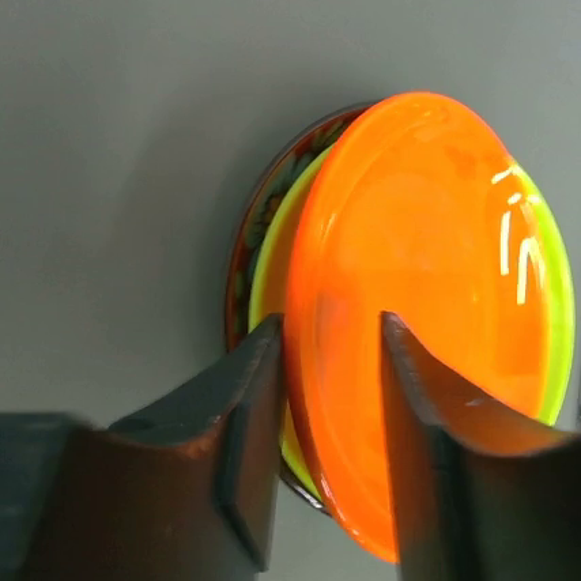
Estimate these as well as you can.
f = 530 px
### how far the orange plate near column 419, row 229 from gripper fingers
2.2 in

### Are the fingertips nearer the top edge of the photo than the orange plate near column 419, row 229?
no

